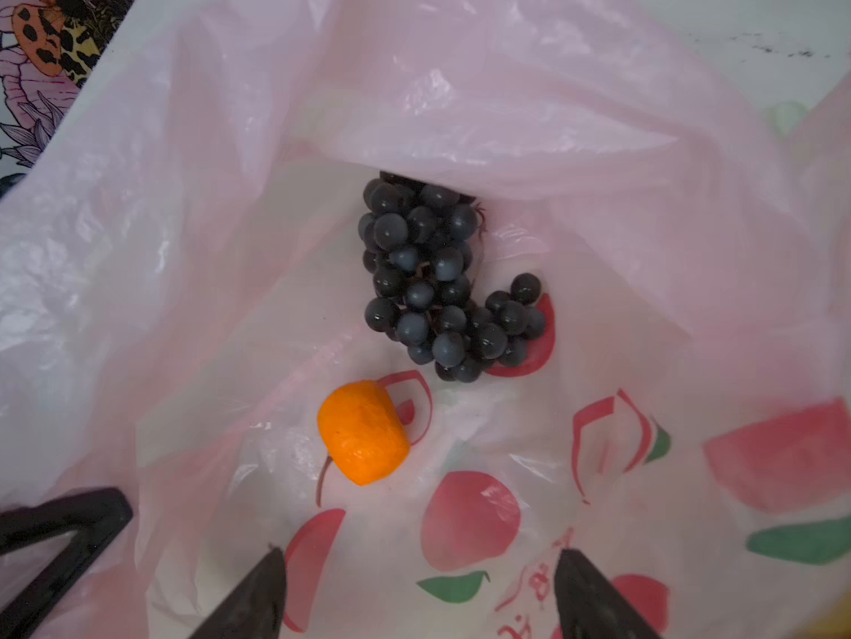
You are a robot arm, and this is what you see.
Right now, the blackish rough fruit near (524, 286) is 15.8 centimetres from the gripper tips.
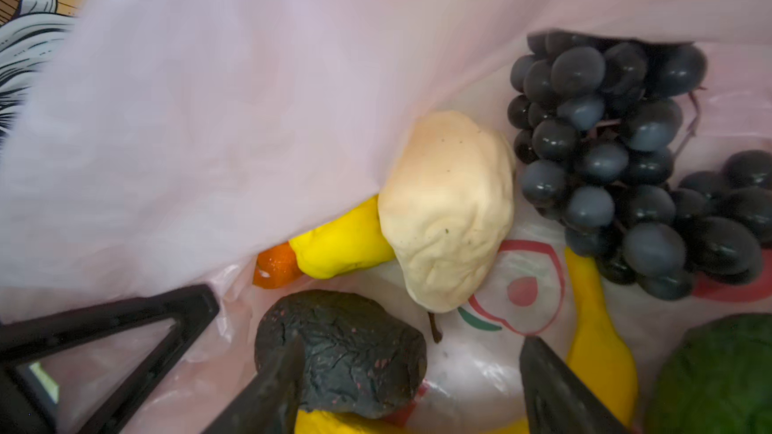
Right now, the yellow lemon near (343, 246) is 6.4 centimetres from the gripper tips.
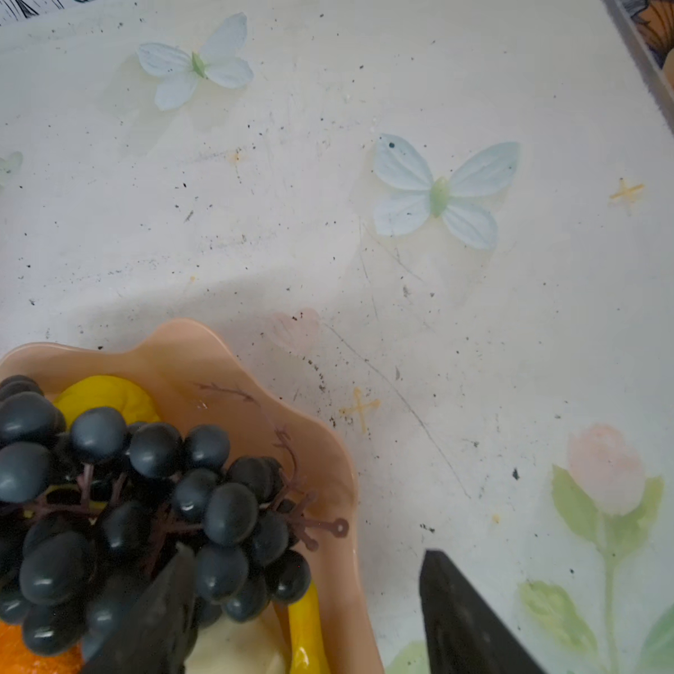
Right now, the lemon near (96, 391) is 14.8 centimetres from the gripper tips.
